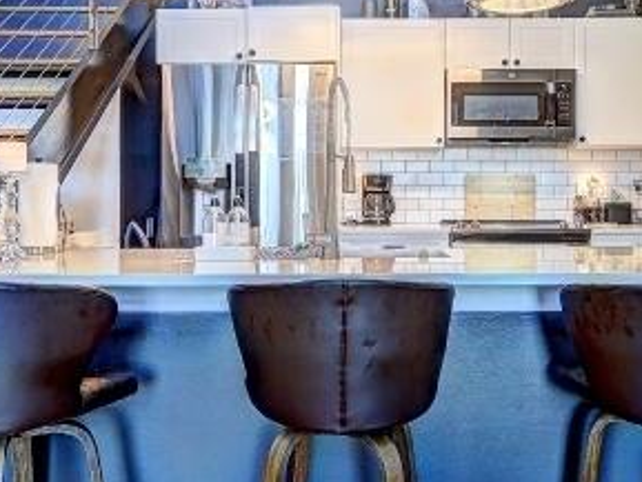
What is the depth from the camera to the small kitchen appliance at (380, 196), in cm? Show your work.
Opposite edges: (378, 173), (378, 225)
True size across the view: about 30.2 cm
Apparent size = 225 - 173 = 52 px
Focal length: about 810 px
Depth = focal length * true size / apparent size = 810 * 30.2 / 52 = 470.4 cm
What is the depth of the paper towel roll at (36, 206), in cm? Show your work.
Opposite edges: (38, 162), (39, 251)
True size across the view: about 27.9 cm
Apparent size = sqrt((39 - 38)^2 + (251 - 162)^2) = 89 px
Depth = focal length * true size / apparent size = 810 * 27.9 / 89 = 253.9 cm
